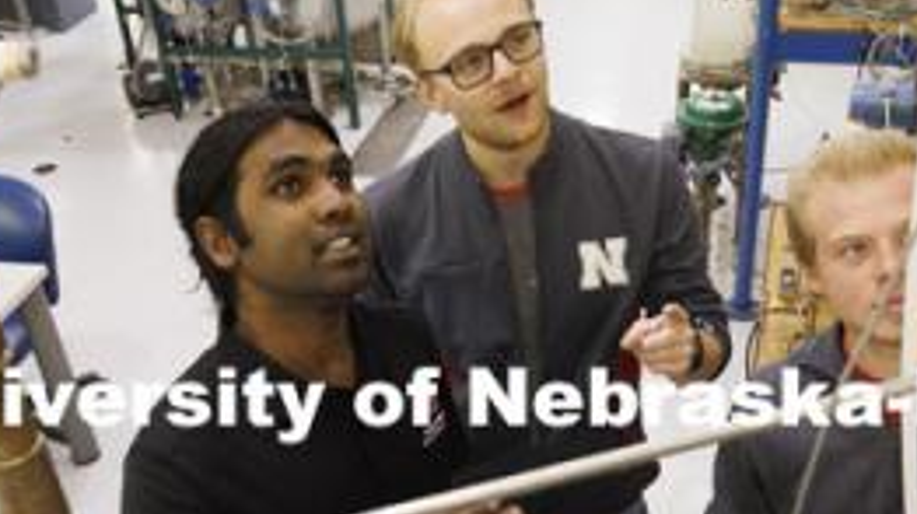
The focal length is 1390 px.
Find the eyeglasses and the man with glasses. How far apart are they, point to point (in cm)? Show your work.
Eyeglasses: at (484, 57), depth ≈ 170.4 cm
Man with glasses: at (540, 316), depth ≈ 185.8 cm
Difference across the image ≈ 31.7 cm
Depth difference = 185.8 - 170.4 = 15.4 cm
Total distance = √(difference across the image² + depth difference²) = √(31.7² + 15.4²) = 35.2 cm
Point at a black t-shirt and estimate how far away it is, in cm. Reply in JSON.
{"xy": [302, 491], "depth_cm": 148.8}
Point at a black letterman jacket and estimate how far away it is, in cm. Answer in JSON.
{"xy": [575, 288], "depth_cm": 184.5}
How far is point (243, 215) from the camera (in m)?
1.514
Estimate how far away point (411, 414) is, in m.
1.594
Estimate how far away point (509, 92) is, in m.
1.719
